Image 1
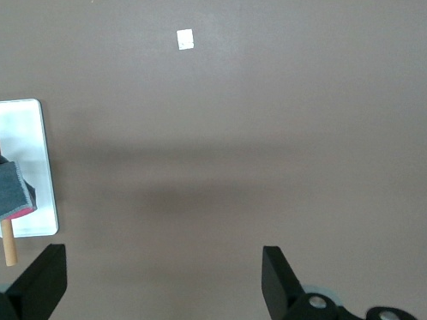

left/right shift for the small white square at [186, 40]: 0.7 centimeters right
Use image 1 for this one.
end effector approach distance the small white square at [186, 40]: 39.2 centimeters
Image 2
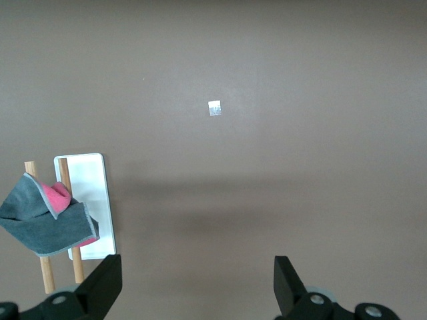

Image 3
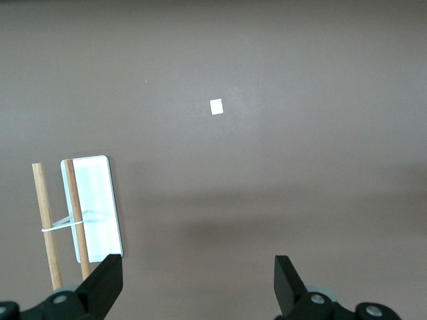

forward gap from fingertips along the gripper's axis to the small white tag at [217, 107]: 40.6 centimeters
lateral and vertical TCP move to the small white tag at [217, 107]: 1.3 centimeters right, then 14.6 centimeters up
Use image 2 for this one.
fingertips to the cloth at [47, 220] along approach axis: 26.4 centimeters
